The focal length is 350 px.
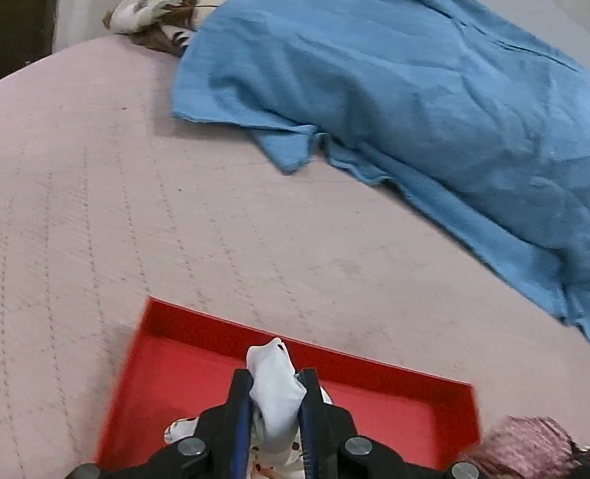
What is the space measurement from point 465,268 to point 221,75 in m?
0.40

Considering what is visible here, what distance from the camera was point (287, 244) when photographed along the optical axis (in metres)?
0.30

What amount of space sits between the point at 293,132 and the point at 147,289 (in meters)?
0.27

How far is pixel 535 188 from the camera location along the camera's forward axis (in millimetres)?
412

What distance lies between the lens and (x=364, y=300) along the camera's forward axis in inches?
11.37

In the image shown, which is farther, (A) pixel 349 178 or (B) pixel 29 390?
(A) pixel 349 178

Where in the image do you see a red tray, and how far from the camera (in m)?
[394,380], 0.214 m

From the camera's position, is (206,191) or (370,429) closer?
(370,429)

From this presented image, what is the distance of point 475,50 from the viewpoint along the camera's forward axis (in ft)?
1.56

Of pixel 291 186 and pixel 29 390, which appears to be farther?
pixel 291 186

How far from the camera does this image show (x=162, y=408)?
0.528 feet

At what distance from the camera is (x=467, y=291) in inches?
14.46

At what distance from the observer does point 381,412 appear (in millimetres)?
212

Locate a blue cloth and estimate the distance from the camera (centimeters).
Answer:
[422, 81], 41.3 centimeters

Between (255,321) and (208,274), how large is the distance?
49 mm

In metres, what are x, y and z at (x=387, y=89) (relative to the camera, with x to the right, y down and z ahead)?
(0.117, -0.193, 0.400)

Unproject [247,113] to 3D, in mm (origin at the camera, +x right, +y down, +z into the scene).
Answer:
(-57, -157, 405)

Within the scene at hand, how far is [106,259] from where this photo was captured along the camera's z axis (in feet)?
0.71

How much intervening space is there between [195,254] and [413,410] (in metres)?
0.20
